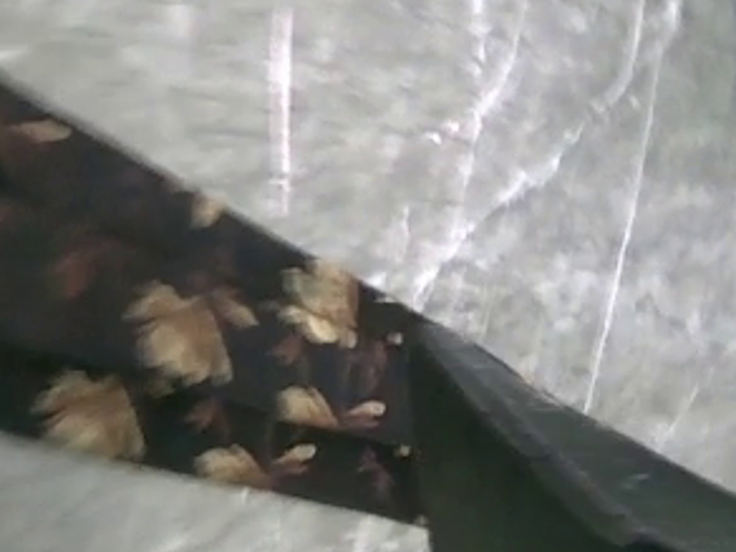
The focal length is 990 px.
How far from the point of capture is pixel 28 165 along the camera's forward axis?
0.725 ft

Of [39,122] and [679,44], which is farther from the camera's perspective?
[679,44]

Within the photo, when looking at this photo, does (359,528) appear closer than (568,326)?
Yes

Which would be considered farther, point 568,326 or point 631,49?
point 631,49

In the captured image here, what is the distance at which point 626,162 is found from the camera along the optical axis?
0.427 m

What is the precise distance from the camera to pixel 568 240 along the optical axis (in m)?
0.397

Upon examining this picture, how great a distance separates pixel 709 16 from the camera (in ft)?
1.574

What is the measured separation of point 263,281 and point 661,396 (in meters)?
0.241

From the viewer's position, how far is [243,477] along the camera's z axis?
0.275 m

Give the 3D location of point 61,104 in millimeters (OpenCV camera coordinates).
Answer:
(-76, -42, 235)

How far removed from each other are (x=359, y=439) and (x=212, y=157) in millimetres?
93

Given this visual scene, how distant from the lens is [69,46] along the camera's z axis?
236mm

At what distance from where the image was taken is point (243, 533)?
11.10 inches

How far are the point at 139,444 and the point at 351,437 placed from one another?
2.64 inches

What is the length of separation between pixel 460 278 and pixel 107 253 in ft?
0.493

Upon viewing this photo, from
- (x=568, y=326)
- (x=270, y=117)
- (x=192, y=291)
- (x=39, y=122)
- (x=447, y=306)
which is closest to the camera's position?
(x=39, y=122)

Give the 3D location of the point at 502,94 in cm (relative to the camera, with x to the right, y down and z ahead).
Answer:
(4.8, -6.6, 36.6)

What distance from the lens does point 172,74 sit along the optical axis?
0.850 feet

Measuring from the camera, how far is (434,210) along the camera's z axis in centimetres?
33.9

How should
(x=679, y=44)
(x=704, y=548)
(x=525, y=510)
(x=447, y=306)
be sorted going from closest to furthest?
(x=704, y=548)
(x=525, y=510)
(x=447, y=306)
(x=679, y=44)

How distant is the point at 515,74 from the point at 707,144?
15.0cm

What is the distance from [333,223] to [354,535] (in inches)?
3.86

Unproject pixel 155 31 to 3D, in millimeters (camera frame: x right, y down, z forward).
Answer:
(-57, -65, 255)
